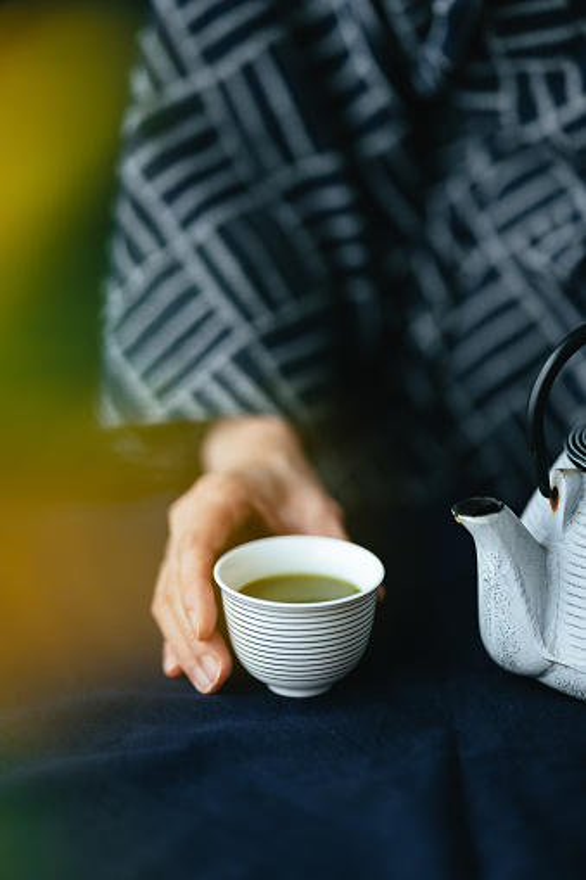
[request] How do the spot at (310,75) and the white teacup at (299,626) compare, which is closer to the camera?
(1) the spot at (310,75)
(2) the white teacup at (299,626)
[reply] (2) the white teacup at (299,626)
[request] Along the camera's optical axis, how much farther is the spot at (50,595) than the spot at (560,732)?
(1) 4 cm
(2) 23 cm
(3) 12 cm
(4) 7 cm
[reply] (3) 12 cm
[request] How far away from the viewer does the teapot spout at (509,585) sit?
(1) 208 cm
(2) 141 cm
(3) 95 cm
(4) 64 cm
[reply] (4) 64 cm
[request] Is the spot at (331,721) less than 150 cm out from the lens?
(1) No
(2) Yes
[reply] (2) Yes
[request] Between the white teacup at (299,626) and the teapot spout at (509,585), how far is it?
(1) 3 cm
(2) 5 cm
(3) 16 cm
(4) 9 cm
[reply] (4) 9 cm
